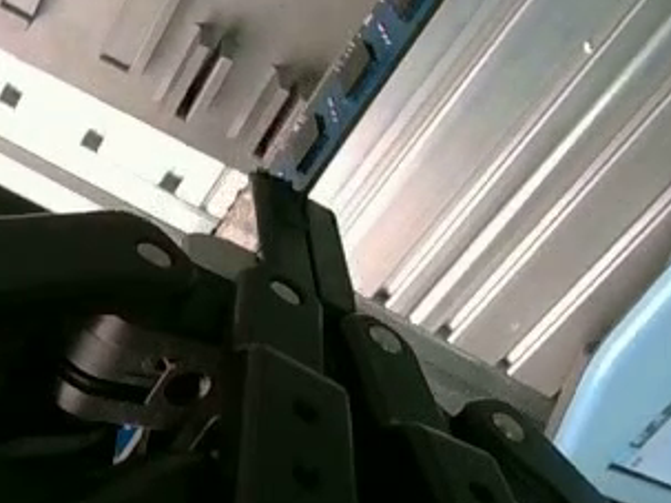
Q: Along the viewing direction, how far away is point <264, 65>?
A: 14.4 in
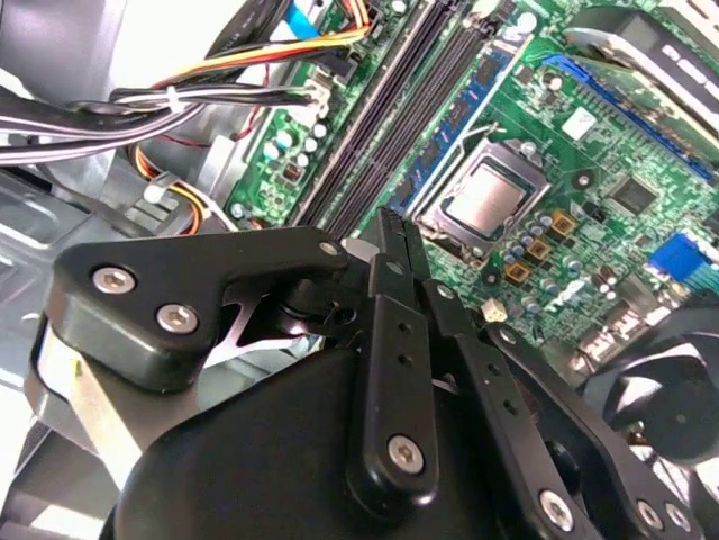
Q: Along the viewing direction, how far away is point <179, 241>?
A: 3.6 in
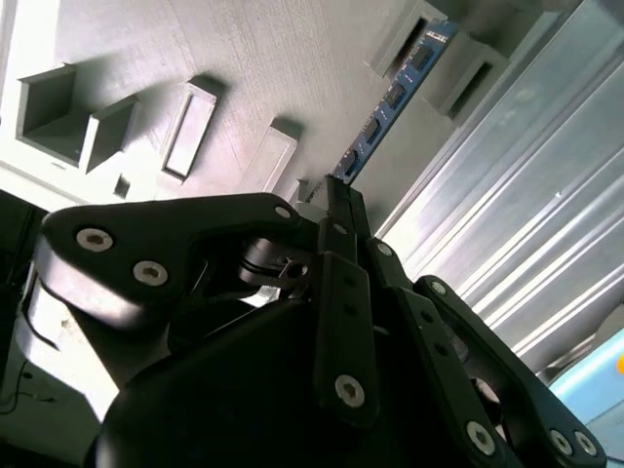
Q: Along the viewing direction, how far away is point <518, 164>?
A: 8.9 in
